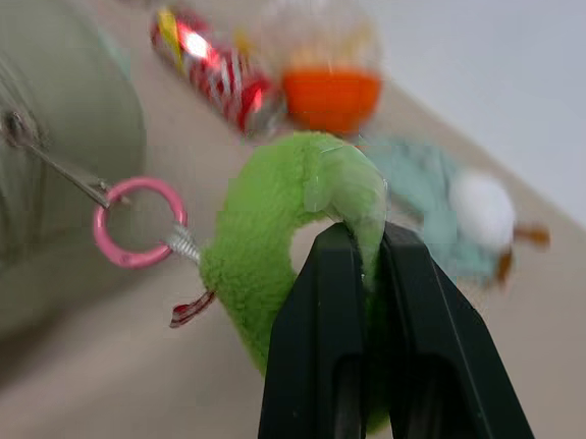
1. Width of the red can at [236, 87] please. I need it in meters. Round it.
0.05 m
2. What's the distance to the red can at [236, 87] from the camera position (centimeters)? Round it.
35 cm
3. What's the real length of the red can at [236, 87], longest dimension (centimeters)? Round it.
15 cm
